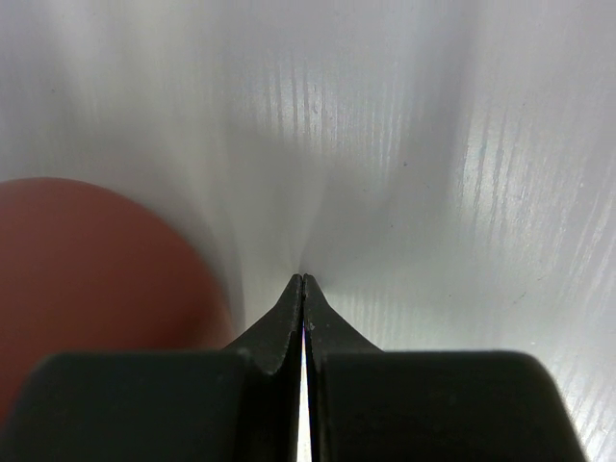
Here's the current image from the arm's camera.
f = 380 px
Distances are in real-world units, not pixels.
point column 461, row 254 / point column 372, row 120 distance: 5 centimeters
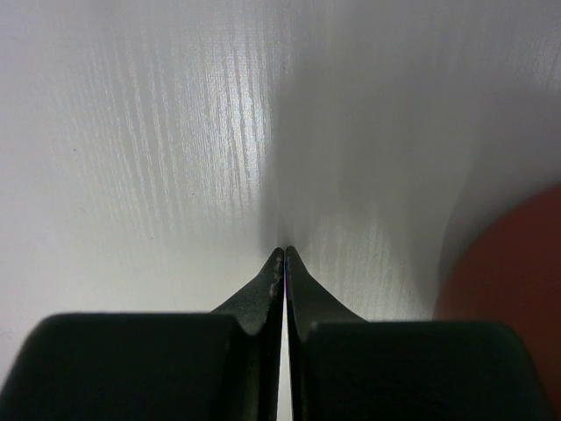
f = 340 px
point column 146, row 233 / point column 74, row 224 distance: 3 centimeters
